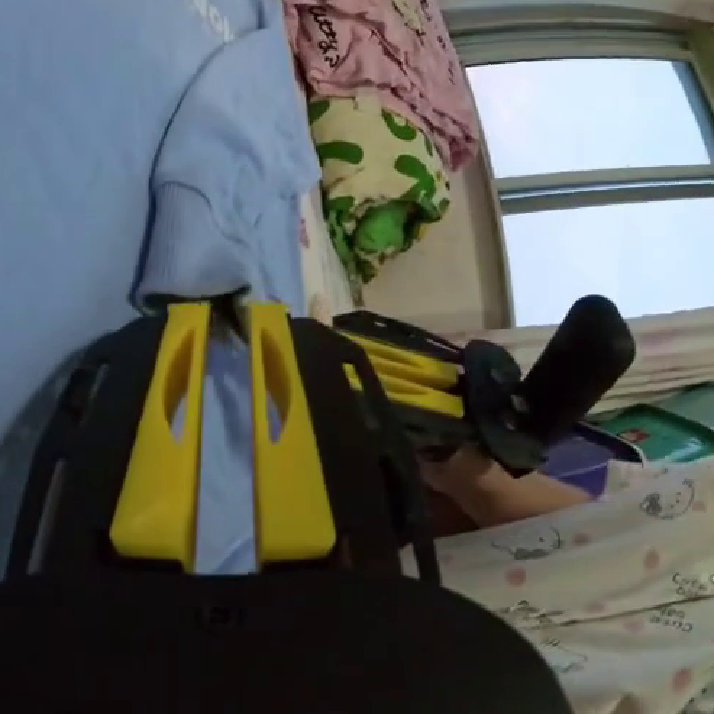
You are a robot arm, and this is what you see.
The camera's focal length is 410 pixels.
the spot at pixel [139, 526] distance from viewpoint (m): 0.060
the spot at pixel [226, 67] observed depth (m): 0.264
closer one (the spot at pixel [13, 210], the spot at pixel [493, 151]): spot at pixel [13, 210]
